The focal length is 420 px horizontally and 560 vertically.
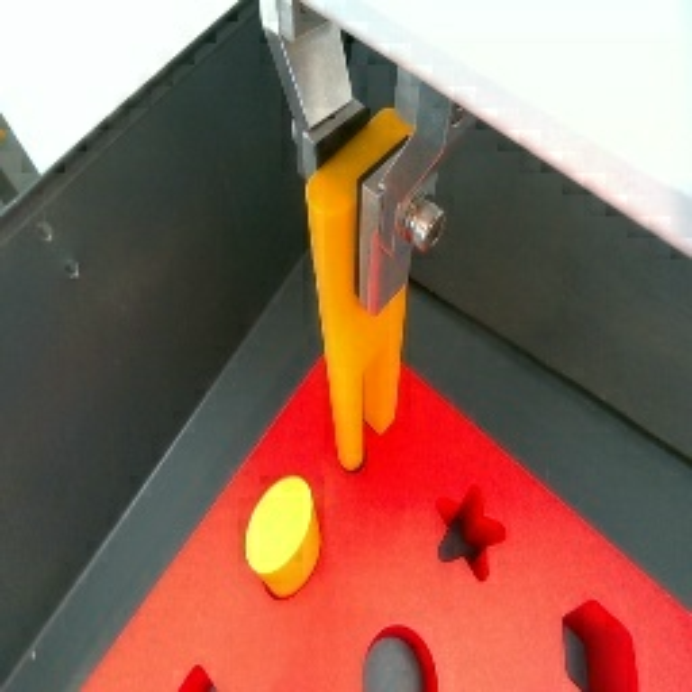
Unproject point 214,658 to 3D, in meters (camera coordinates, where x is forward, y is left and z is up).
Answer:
(0.205, 0.060, -0.115)

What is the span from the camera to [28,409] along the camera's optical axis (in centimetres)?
22.5

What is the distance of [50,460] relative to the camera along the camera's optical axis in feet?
0.787

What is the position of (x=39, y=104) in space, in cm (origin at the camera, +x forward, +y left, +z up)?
(24.9, 17.8, 10.8)

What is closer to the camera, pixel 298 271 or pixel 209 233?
pixel 209 233

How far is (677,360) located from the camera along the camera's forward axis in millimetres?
273

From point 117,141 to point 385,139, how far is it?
175mm

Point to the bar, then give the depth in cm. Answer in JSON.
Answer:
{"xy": [352, 325], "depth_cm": 15.1}

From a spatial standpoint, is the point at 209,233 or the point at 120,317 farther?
the point at 209,233

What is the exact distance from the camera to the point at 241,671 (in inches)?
7.95

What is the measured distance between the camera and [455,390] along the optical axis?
312 mm

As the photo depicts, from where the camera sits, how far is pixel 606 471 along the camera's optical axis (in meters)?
0.283

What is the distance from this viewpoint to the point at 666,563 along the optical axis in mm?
259

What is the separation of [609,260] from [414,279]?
0.138 m

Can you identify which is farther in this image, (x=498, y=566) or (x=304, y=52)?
(x=498, y=566)

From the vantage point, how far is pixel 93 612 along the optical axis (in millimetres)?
260

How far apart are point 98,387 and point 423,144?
0.748ft

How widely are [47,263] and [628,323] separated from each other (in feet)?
1.163
